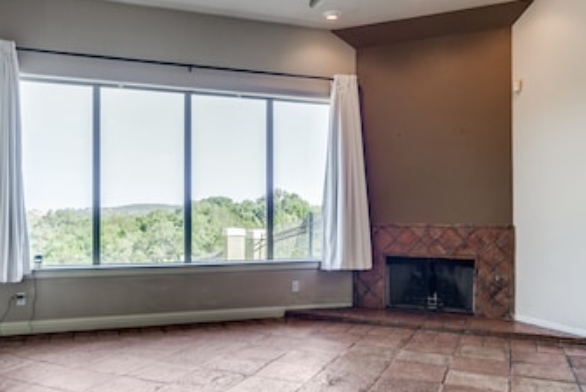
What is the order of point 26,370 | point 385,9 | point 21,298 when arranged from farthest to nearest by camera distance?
point 385,9
point 21,298
point 26,370

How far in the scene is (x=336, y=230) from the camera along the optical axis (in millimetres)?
5407

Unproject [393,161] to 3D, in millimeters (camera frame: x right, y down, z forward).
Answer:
(1083, -368, 5646)

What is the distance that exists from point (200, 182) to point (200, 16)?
5.50ft

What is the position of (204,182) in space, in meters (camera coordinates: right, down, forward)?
(-0.93, -0.14, 5.19)

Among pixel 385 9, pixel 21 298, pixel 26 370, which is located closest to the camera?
pixel 26 370

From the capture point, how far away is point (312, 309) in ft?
17.9

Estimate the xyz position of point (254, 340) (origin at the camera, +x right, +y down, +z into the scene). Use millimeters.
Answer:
(-347, 1280, 4400)

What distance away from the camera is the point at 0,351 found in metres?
3.87

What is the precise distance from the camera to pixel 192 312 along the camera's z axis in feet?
16.5

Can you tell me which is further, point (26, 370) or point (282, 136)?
point (282, 136)

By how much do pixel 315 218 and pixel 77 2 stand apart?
3.22 meters

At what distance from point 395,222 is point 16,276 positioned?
379 cm

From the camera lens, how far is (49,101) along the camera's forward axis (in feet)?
15.1

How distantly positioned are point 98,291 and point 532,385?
3659 millimetres

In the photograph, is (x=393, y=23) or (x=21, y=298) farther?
(x=393, y=23)

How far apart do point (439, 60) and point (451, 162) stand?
1.10 m

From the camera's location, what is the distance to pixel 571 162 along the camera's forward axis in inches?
186

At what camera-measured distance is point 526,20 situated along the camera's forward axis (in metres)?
5.18

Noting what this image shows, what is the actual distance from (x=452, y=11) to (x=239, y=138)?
8.13 feet

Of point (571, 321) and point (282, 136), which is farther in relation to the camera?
point (282, 136)

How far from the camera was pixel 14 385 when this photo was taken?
310cm

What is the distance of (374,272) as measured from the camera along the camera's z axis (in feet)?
18.5
